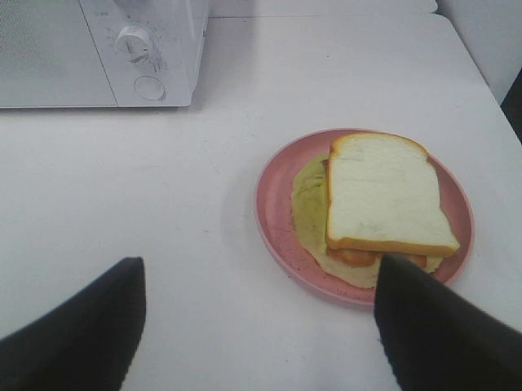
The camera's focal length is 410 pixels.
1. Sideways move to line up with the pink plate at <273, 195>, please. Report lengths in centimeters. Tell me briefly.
About 2.0 centimetres right.
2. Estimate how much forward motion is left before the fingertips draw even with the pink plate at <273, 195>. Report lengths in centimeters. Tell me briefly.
30.0 centimetres in the pointing direction.
